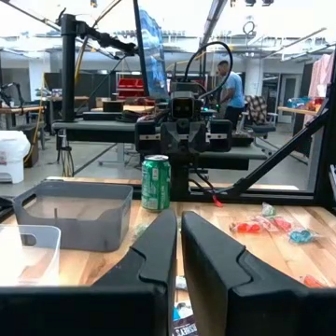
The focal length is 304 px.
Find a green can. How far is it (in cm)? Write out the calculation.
Location: (156, 183)
Opposite edges: (142, 183), (170, 183)
Span in pixels = 170 − 142 = 28 px
Actual span ≈ 6.2 cm
Depth = focal length × actual span / span in pixels = 304 × 6.2 / 28 = 67.3 cm
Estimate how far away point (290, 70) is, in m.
4.442
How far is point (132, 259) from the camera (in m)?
0.069
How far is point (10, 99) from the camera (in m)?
4.560
